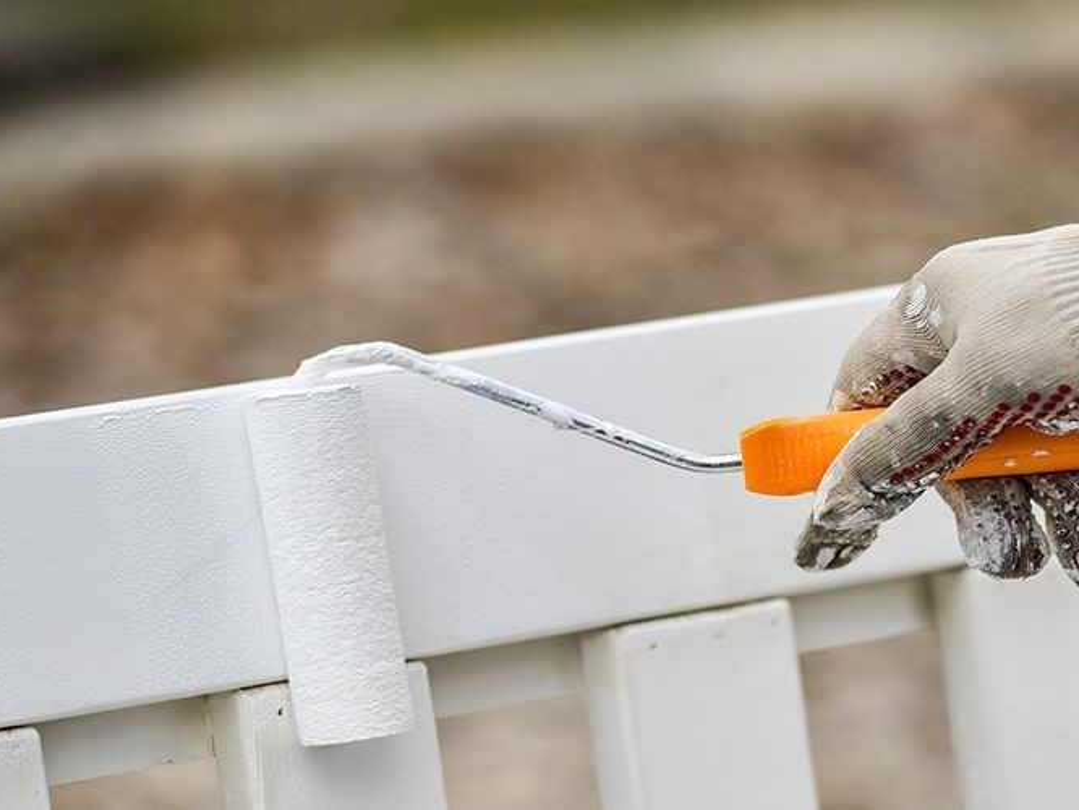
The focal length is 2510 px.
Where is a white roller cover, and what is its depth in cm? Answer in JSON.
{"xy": [329, 567], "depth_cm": 74.5}
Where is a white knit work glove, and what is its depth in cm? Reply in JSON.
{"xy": [1044, 379], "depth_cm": 76.1}
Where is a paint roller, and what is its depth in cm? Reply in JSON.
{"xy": [353, 527], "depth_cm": 74.7}
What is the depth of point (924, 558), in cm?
84.4
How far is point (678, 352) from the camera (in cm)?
81.8
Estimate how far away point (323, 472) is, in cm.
74.3
